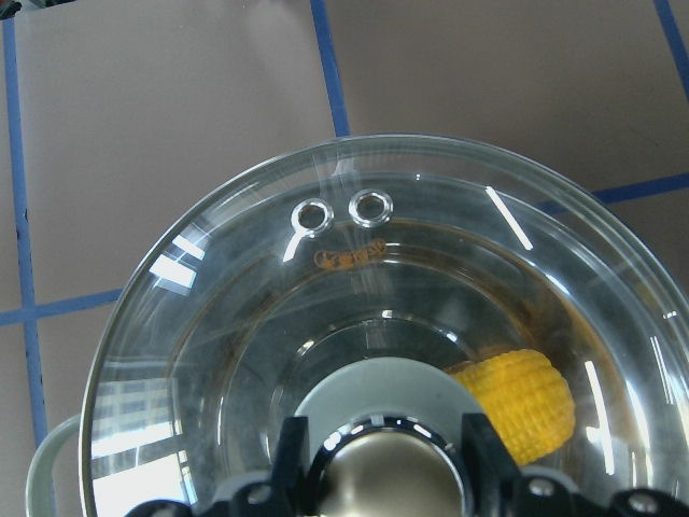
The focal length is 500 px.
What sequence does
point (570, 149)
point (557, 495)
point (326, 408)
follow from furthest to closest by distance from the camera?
point (570, 149)
point (326, 408)
point (557, 495)

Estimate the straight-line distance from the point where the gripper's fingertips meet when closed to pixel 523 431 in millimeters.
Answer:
95

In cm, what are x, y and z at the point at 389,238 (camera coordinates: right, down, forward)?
(1.8, -0.8, 23.0)

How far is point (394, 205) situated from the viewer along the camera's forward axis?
22.0cm

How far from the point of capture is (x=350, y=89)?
357mm

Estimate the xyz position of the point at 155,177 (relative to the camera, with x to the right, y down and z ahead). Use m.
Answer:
(-0.142, -0.057, 0.360)

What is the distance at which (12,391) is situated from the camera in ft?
1.134

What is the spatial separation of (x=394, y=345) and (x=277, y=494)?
0.518 feet

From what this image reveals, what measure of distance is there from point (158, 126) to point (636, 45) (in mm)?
345

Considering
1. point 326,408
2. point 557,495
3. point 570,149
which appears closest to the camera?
point 557,495

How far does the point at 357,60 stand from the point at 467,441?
0.291 m

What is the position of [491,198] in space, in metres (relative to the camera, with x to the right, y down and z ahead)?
(0.059, -0.024, 0.211)

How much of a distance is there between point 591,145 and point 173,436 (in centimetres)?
31.0

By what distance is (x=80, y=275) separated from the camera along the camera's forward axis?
354mm

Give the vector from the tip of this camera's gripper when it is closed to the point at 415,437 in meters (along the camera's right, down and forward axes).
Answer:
(0.006, -0.011, -0.026)

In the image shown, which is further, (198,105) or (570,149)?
(198,105)

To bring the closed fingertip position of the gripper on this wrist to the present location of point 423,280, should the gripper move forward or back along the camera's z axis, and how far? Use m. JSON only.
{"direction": "forward", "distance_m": 0.084}

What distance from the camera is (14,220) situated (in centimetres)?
36.5

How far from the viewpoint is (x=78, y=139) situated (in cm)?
37.0

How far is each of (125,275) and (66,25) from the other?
8.14 inches

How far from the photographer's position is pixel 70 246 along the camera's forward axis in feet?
1.175

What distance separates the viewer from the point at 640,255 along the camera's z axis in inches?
7.66

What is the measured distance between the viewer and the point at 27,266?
0.359 metres

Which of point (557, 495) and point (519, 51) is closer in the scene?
point (557, 495)

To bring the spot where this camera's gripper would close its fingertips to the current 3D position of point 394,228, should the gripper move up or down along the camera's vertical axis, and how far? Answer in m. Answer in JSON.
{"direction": "up", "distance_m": 0.072}

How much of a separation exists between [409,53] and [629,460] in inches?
11.26

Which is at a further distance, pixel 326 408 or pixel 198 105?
pixel 198 105
